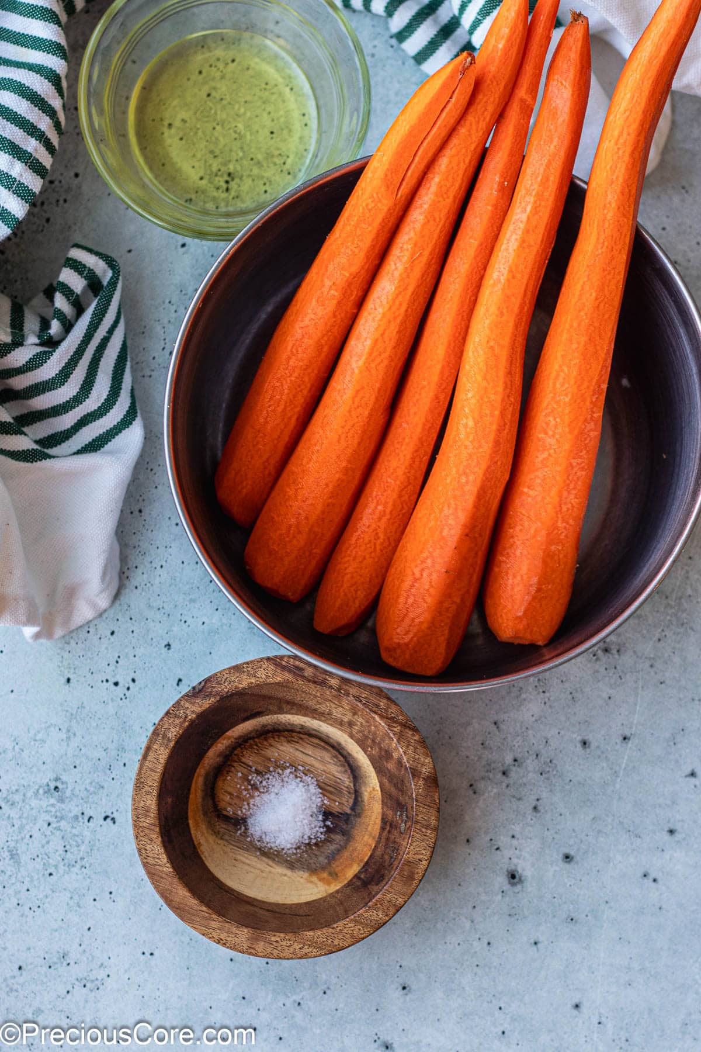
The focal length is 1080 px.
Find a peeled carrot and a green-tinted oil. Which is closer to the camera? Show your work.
Peeled carrot: pixel (482, 393), depth ≈ 31.7 cm
Green-tinted oil: pixel (224, 120), depth ≈ 37.1 cm
Compare the depths: 31.7 < 37.1
Closer to the camera: peeled carrot
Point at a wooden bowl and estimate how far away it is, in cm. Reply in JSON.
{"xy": [346, 778], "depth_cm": 36.6}
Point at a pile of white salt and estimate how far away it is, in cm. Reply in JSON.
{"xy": [284, 810], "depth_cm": 36.4}
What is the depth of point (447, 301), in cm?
32.5
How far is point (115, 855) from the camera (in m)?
0.376
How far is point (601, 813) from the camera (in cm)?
37.6
